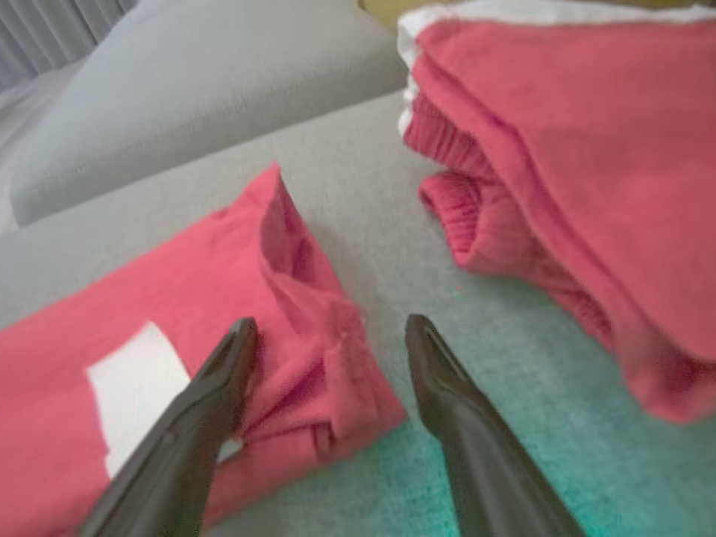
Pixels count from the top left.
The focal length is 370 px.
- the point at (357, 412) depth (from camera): 8.5 centimetres.
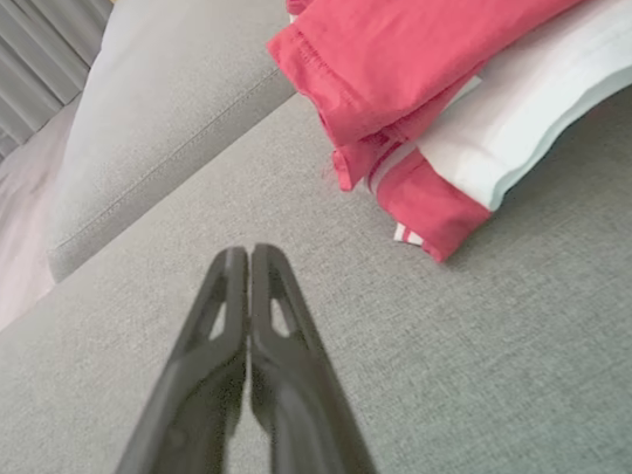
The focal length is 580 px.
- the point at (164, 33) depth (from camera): 95.5 centimetres.
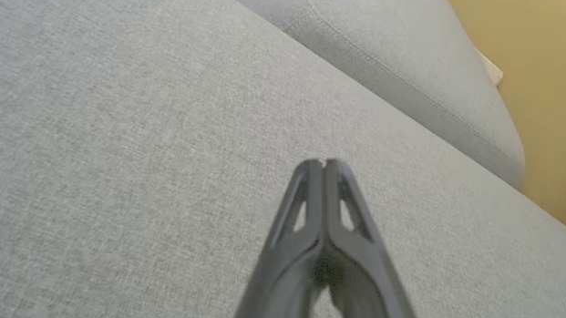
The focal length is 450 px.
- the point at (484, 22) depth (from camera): 121.6 centimetres.
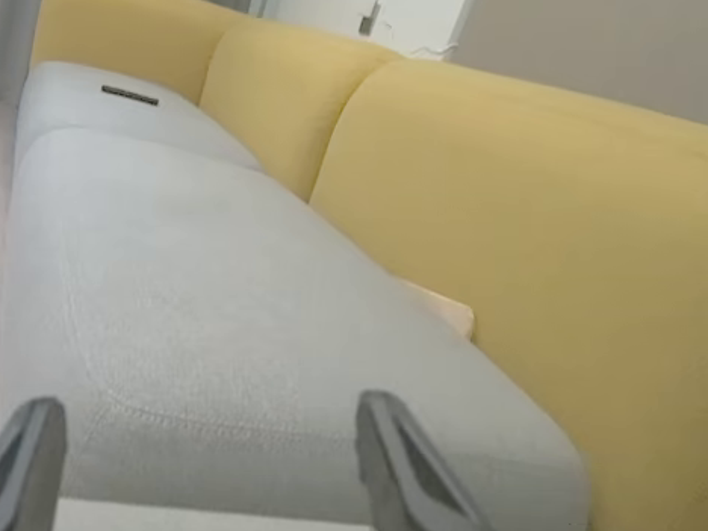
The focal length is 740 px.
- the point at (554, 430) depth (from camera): 82.9 centimetres.
